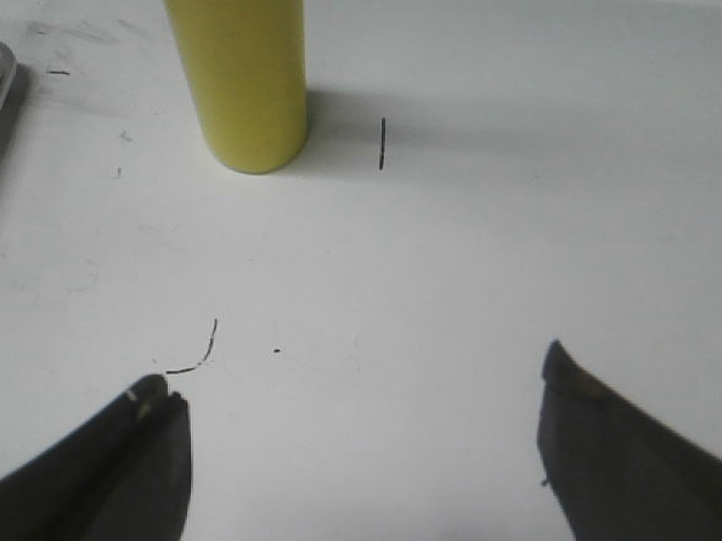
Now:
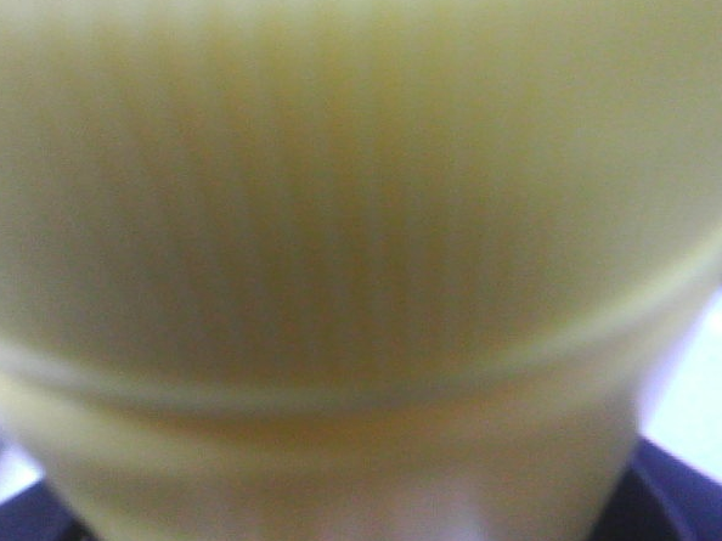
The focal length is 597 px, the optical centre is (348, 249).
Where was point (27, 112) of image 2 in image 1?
out of view
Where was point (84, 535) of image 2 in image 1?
on the gripper
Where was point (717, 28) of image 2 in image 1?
out of view
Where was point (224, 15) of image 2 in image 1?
out of view
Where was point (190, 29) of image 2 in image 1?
out of view
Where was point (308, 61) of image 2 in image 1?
out of view
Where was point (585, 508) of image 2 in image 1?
on the gripper
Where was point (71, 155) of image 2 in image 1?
out of view
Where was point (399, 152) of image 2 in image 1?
out of view
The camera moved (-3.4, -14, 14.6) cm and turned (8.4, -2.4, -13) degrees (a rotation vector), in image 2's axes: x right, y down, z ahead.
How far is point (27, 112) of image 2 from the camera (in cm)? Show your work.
Same point in image 1: out of view, so can't triangulate
Depth by eye ≈ 15.8 cm
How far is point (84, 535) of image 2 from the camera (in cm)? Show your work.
Same point in image 1: it moves with the camera, so can't triangulate
Depth by eye ≈ 6.5 cm
